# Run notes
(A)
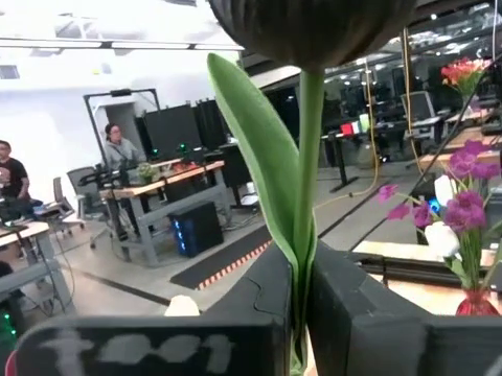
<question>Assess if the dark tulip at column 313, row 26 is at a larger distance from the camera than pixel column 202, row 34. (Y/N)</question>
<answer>N.</answer>
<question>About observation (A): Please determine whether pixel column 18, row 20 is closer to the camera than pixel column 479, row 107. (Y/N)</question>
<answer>N.</answer>
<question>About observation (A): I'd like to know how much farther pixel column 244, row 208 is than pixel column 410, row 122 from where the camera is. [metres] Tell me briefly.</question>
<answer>0.94 meters farther.</answer>
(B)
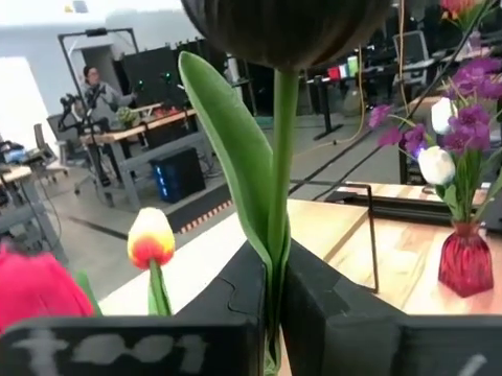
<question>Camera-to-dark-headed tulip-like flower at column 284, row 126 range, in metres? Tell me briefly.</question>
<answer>0.08 meters, roughly.</answer>
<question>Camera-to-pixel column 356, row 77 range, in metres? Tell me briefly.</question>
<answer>It's 4.11 meters away.</answer>
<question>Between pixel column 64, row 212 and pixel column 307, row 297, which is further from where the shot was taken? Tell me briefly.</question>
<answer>Pixel column 64, row 212, I'd say.</answer>
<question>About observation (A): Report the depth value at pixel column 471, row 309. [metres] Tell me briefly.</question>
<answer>Roughly 0.48 meters.</answer>
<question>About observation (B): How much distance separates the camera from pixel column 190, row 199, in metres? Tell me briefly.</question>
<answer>Roughly 3.55 meters from the viewpoint.</answer>
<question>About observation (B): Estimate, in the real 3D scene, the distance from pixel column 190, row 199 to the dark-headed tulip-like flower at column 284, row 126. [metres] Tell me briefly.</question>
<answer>My estimate is 3.54 meters.</answer>
